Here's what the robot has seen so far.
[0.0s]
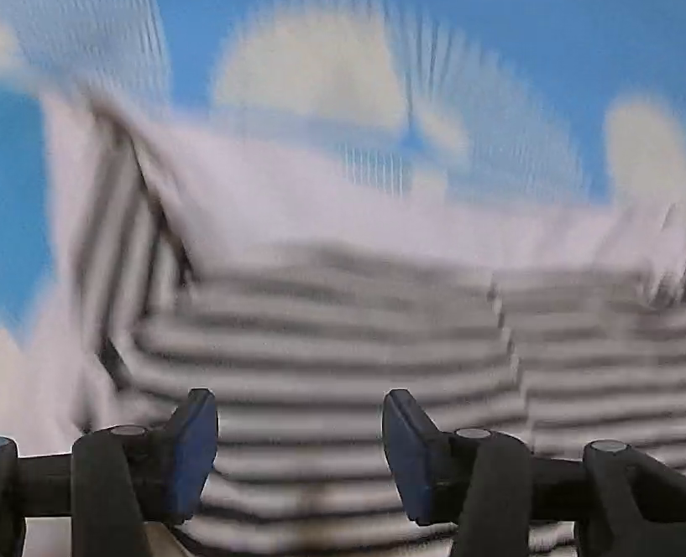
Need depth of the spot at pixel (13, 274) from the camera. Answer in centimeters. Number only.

26.1

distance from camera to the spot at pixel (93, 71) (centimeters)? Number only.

33.7

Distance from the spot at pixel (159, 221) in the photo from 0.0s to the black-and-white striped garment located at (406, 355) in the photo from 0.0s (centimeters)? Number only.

13.7

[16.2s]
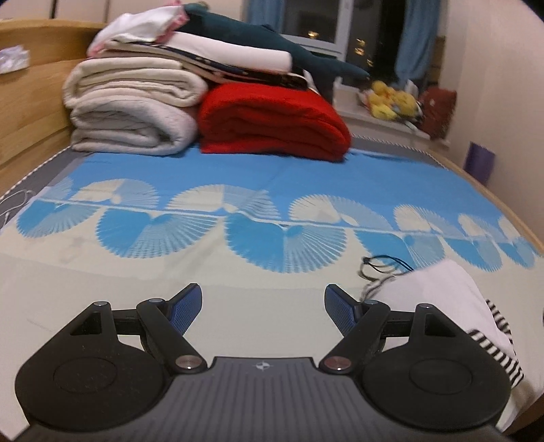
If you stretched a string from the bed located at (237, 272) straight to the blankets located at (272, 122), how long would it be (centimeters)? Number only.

60.7

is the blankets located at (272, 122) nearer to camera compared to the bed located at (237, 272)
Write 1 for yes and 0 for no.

0

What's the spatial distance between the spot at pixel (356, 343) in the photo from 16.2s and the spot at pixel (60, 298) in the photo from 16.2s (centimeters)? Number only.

47.0

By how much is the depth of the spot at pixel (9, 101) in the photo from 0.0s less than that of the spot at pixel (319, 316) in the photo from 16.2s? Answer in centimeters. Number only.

7.1

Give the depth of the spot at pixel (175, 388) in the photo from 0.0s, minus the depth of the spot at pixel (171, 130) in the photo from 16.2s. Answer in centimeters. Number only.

-52.9

